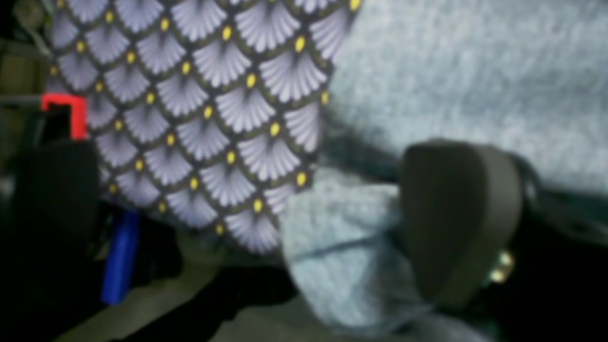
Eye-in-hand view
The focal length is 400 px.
which one is more distant the spot at <518, 37> or the spot at <188, 105>
Answer: the spot at <188, 105>
quick check: the spot at <24, 104> or the spot at <382, 264> closer to cam?
Answer: the spot at <382, 264>
Camera distance of the spot at <511, 130>? [cm] No need to be exact.
Answer: 14 cm
Distance from camera to the spot at <582, 65>: does it exceed 6 cm? (yes/no)
Answer: yes
Has the spot at <425, 323> got more than 41 cm of space between it and the camera? (yes/no)
Answer: no
If you measured straight from the spot at <425, 323> to the spot at <188, 105> with a ruler, what would you get? [cm] No need to be exact.
Answer: 15 cm
